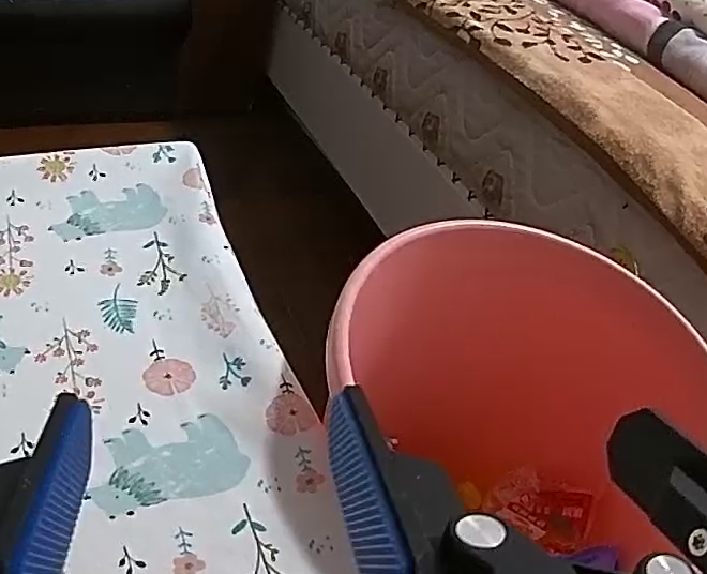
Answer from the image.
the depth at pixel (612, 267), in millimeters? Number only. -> 364
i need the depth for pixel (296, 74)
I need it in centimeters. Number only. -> 127.5
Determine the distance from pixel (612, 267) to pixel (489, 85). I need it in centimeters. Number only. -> 48.9
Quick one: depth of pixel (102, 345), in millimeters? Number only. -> 280
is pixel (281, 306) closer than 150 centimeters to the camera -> yes
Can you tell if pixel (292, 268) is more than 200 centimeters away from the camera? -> no
